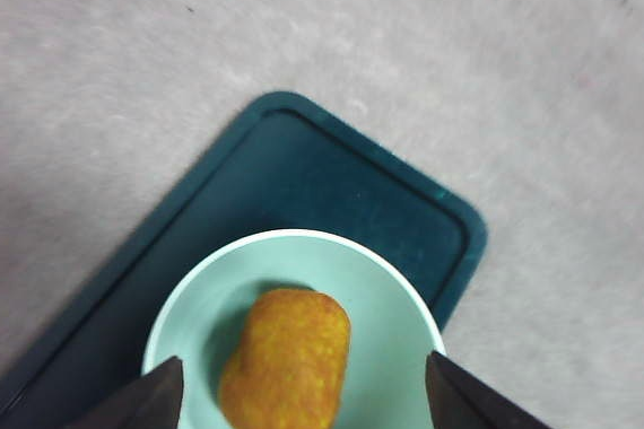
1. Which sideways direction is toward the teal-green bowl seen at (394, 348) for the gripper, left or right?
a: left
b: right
b
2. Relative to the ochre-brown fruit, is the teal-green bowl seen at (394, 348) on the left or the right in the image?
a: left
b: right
b
